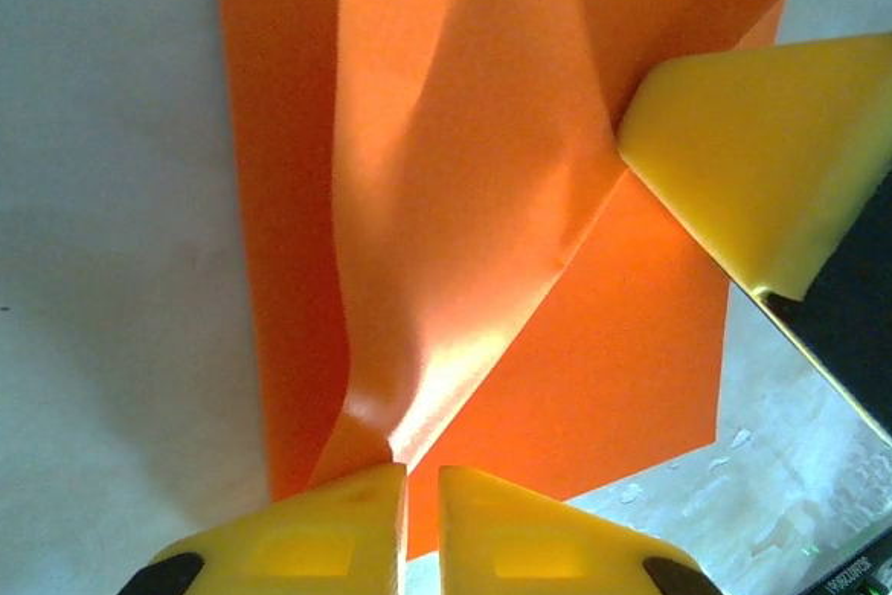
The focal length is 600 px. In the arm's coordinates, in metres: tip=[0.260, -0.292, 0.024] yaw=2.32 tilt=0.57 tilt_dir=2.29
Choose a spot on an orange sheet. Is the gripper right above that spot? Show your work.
Orange sheet: pixel (478, 296)
Going straight down, the gripper lands at: (392, 457)
Offset right in the picture ≈ 0.013 m
Offset up in the picture ≈ 0.029 m
Picture right, in the arm's axes = (cos(yaw), sin(yaw)) = (cos(2.32), sin(2.32)) = (-0.681, 0.732)
Picture up, in the arm's axes = (-sin(yaw), cos(yaw)) = (-0.732, -0.681)
Move = offset right * picture right + offset up * picture up = 0.013 * (-0.681, 0.732) + 0.029 * (-0.732, -0.681) = (-0.030, -0.010) m
Goal = tip + move = (0.260, -0.292) + (-0.030, -0.010) = (0.230, -0.302) m
Length of the move = sqrt((-0.030)^2 + (-0.010)^2) = 0.032 m
Lined up (within 0.02 m)? 0.032 >= 0.02, so no
